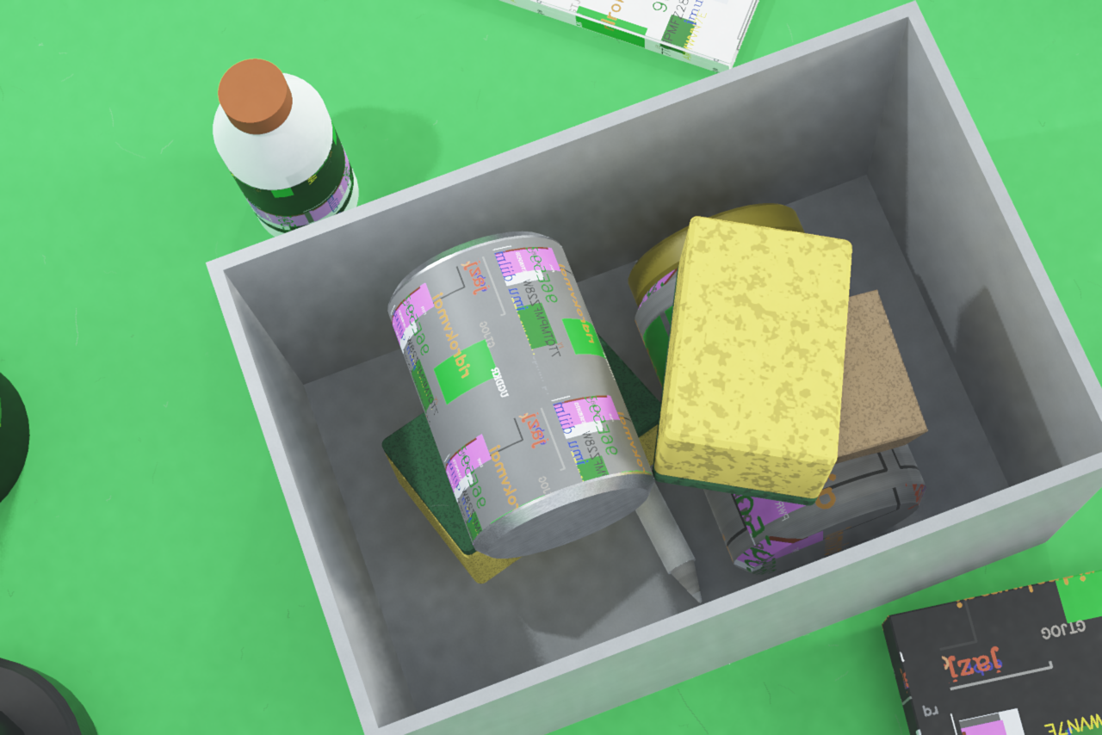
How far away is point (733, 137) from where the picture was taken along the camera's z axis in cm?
79.7

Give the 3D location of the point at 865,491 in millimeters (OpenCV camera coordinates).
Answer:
(130, 51, 773)

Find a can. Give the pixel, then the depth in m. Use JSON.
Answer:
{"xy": [518, 394], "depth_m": 0.694}

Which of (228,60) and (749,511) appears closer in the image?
(749,511)

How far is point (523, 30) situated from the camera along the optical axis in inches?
37.04

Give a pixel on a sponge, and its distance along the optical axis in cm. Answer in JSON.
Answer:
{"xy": [754, 362], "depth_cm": 70.6}

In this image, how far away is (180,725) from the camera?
85.4cm

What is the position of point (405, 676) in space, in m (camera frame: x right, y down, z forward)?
(-0.066, 0.141, 0.851)

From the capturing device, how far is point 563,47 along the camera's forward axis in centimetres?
93.7

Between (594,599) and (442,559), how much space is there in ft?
0.24

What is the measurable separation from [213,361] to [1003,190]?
0.39 metres

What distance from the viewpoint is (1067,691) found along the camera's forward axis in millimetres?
806

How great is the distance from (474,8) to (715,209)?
174 mm

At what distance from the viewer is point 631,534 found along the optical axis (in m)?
0.86

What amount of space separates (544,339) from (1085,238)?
32.3cm

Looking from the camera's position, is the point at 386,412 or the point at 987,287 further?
the point at 386,412

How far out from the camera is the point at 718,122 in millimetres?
776

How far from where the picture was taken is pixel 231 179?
928mm

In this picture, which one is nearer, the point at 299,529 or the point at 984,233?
the point at 299,529
